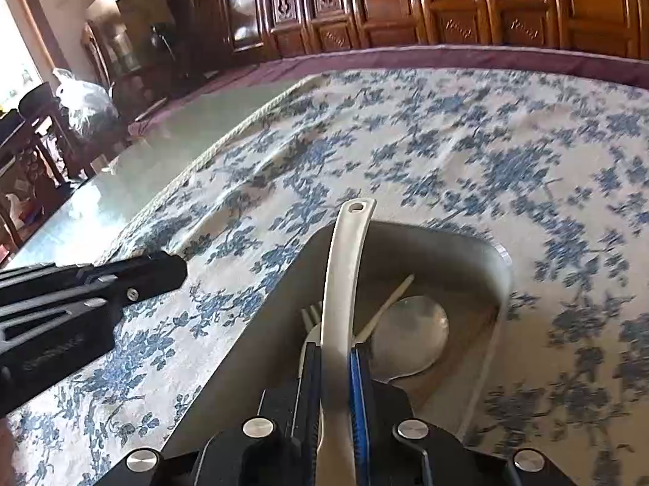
What gripper opening do I need for the small steel spoon at pixel (409, 337)? Give it in centimetres. Roughly is fine. Format: JSON -> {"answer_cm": 4}
What's the camera depth reading for the small steel spoon at pixel (409, 337)? Give it in centimetres. Roughly is fine. Format: JSON -> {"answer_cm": 22}
